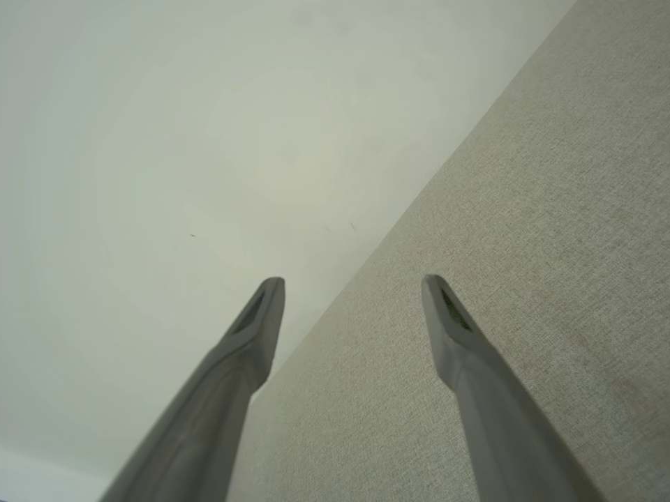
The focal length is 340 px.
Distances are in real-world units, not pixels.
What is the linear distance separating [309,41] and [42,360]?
963 mm

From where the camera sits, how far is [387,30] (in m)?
0.55

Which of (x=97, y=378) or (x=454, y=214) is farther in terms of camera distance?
(x=97, y=378)

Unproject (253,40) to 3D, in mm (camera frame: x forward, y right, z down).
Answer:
(562, -124, -326)

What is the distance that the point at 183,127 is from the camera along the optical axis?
622mm

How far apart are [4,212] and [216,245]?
41.1cm

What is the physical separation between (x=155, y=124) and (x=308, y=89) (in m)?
0.27

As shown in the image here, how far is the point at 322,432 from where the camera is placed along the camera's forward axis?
0.33m

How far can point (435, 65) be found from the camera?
56.0 cm

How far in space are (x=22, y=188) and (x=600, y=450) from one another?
0.91m

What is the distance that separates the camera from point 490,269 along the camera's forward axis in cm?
24.0

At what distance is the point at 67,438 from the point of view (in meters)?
1.00

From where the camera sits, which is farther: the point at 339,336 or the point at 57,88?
the point at 57,88

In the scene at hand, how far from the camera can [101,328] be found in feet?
2.69

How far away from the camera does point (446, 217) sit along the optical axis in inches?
13.27

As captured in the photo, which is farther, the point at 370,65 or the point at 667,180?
the point at 370,65

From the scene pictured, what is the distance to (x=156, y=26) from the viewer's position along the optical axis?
56.1 centimetres

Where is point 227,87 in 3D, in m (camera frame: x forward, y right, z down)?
(0.591, -0.174, -0.265)

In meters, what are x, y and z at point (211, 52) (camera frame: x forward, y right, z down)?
(0.572, -0.192, -0.310)

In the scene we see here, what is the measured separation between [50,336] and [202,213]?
0.52 meters

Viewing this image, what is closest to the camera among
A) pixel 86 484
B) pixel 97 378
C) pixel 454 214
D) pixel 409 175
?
pixel 454 214

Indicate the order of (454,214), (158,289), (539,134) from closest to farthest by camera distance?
1. (539,134)
2. (454,214)
3. (158,289)

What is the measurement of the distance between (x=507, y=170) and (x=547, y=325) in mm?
156
